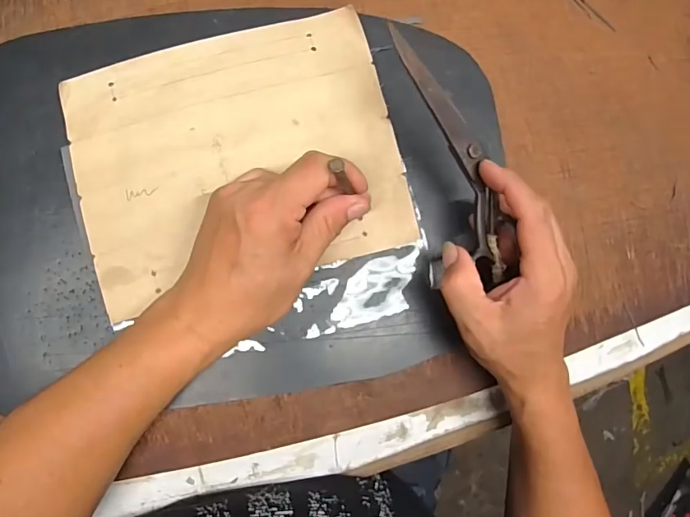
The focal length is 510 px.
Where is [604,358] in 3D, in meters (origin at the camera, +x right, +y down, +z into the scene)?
(0.229, 0.081, 0.398)

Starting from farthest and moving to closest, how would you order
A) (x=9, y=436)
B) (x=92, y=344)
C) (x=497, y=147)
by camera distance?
(x=497, y=147)
(x=92, y=344)
(x=9, y=436)

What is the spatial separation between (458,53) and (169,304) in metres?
0.277

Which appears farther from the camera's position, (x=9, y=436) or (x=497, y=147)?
(x=497, y=147)

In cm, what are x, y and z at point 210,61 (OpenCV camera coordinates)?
(-8.9, -13.7, 32.3)

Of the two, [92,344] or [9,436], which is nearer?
[9,436]

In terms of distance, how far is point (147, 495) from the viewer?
32.8 cm

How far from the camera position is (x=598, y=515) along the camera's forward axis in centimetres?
31.2

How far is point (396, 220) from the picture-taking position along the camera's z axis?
34.1 cm

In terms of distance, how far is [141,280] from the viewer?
0.313 metres

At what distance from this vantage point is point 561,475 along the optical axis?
0.313 metres

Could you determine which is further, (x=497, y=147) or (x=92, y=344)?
(x=497, y=147)

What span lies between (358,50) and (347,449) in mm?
286

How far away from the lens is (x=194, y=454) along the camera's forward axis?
0.320 metres

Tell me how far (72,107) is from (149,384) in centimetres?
19.7

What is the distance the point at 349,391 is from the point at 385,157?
0.525 ft

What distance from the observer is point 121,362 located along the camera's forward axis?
260 mm

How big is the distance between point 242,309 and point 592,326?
0.908ft

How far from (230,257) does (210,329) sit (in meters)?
0.043

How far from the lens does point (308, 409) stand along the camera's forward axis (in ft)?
1.099

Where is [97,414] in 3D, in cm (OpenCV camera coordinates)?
(-13.8, 8.5, 24.9)

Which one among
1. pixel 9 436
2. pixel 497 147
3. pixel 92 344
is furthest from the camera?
pixel 497 147

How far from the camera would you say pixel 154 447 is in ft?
1.026
